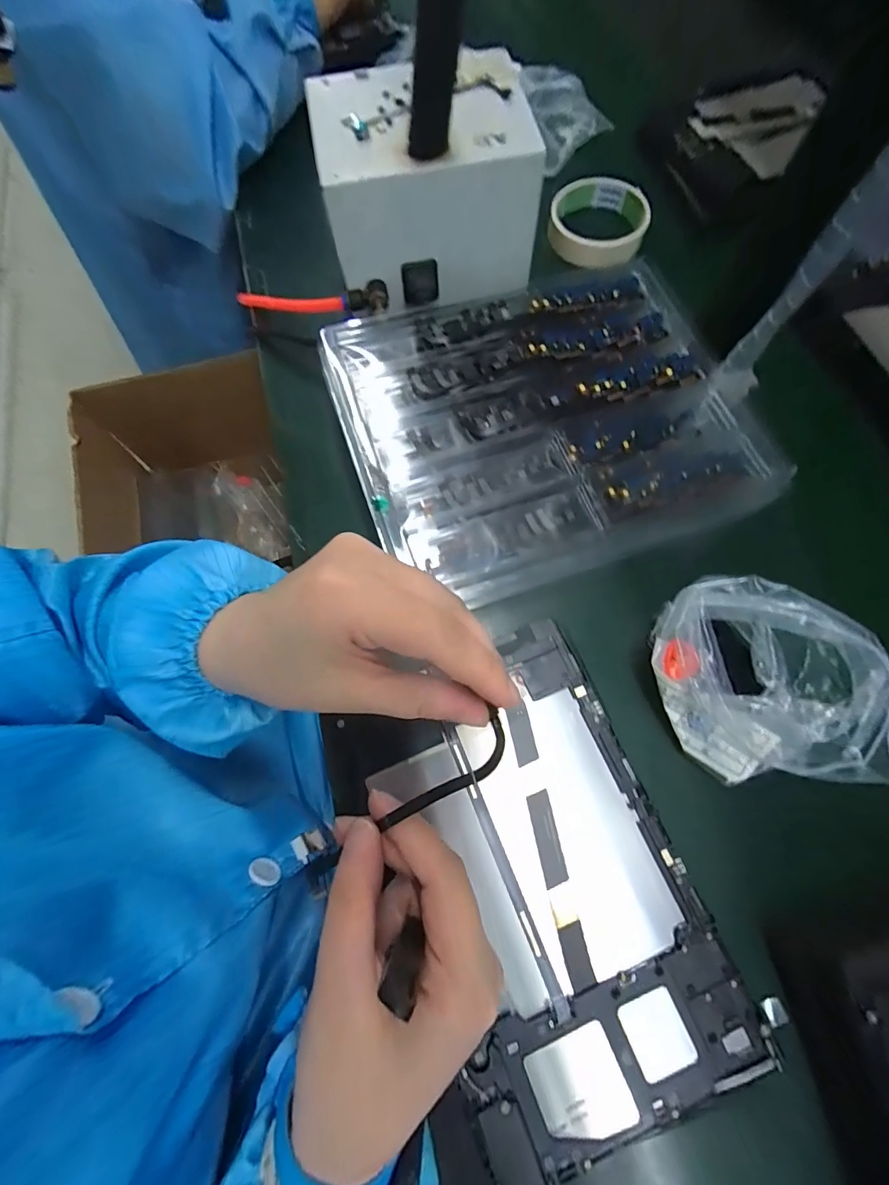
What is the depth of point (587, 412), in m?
0.303
